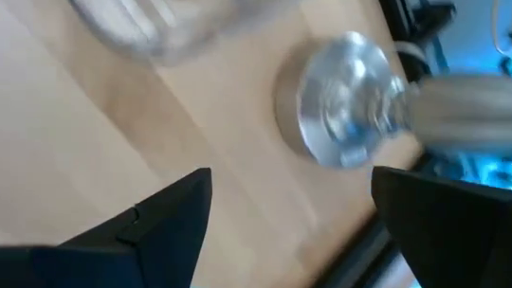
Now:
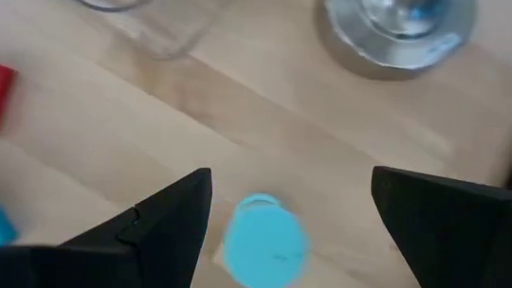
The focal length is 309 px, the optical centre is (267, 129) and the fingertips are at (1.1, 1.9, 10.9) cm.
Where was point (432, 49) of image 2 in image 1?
[348, 157]
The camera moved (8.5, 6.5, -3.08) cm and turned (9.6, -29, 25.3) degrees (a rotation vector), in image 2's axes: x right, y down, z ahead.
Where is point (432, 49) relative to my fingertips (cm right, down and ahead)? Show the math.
In image 1: (348, 157)
Lens distortion: small
Without the rotation = (348, 157) rotated by (-9.6, 29, -25.3) degrees = (582, 134)
Shift in x = 582 - 432 = 150 px
Pixels from centre = 582 - 267 = 315 px
Depth = (focal length * move right - pixels from centre * move ahead) / shift = (309 * 8.5 - 315 * (-3.08)) / 150 = (2626.5 - (-970.2)) / 150 = 3596.7 / 150 = 24.0 cm
Right of the camera ≈ 13.0 cm
Down from the camera ≈ -6.3 cm
From the fingertips = (right, down, depth) - fingertips = (13.0, -6.3, 24.0) - (1.1, 1.9, 10.9) = (11.9, -8.2, 13.1) cm
Would the fingertips close on that exact spot? no
